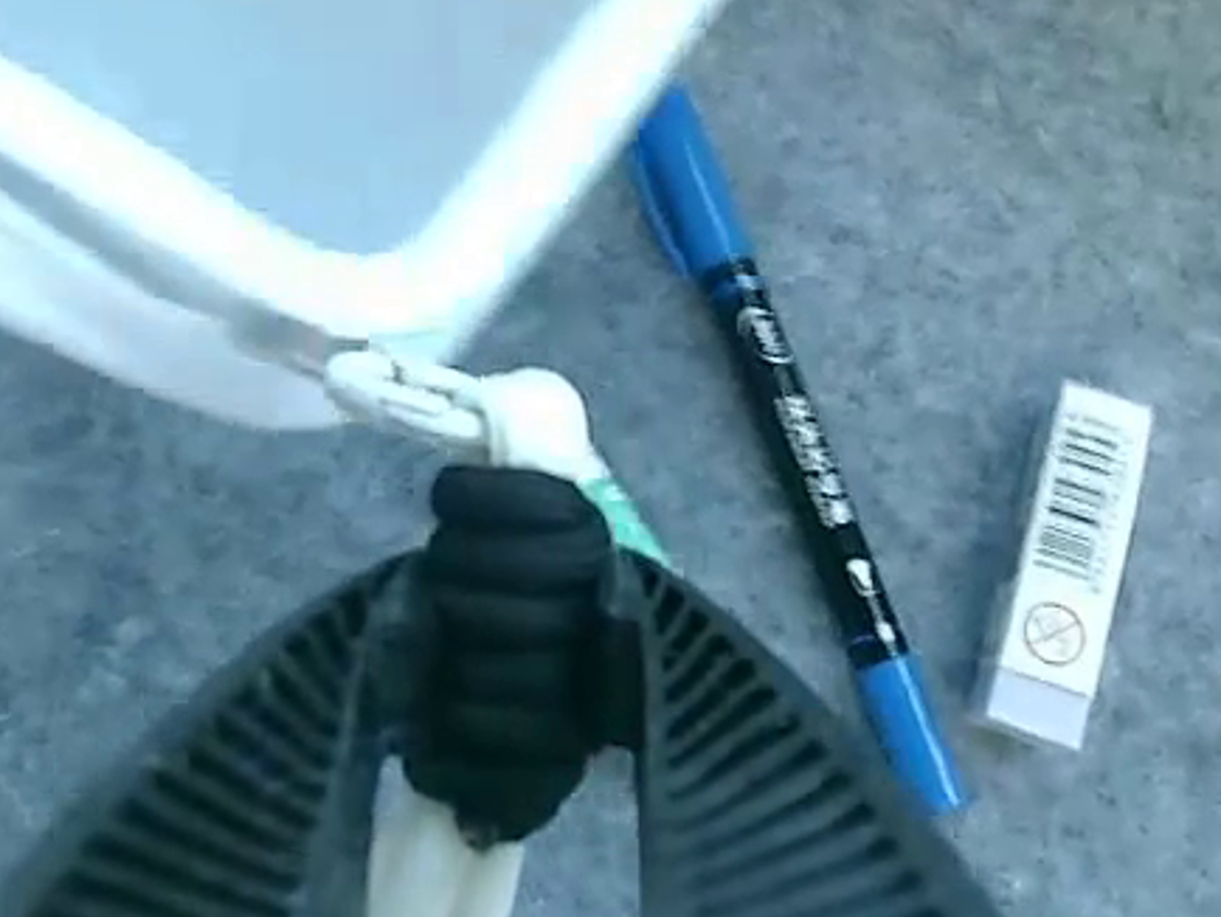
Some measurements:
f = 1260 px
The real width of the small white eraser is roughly 17 millimeters.
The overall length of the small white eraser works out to 60 millimeters.
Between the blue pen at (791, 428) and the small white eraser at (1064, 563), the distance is 50 millimeters.
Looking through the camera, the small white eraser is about 213 millimeters away.
